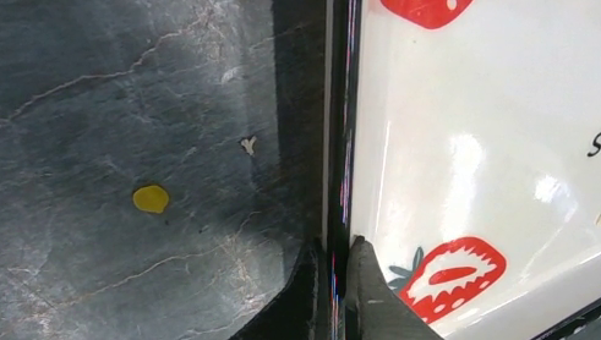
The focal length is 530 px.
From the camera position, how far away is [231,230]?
0.448 feet

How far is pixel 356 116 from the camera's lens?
0.132m

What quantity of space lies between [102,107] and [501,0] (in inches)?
3.89

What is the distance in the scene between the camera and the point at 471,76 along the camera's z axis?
0.471 ft

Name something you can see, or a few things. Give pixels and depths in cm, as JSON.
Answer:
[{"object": "table", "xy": [4, 73], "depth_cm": 9.4}]

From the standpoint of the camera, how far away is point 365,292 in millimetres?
101

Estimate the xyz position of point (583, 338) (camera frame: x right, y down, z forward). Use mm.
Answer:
(179, 107, 317)

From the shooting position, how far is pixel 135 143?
0.365 ft

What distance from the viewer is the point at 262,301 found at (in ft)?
0.517

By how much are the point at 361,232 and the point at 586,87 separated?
93mm

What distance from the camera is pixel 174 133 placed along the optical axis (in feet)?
0.375

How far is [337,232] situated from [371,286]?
0.031 meters

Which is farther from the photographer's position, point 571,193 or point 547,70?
point 571,193

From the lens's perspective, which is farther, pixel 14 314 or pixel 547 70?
pixel 547 70

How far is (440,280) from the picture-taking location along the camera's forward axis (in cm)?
19.4

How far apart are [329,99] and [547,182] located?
11.4cm

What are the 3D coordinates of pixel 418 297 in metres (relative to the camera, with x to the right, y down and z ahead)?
(0.044, 0.047, 0.192)

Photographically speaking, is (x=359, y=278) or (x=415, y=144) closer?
(x=359, y=278)
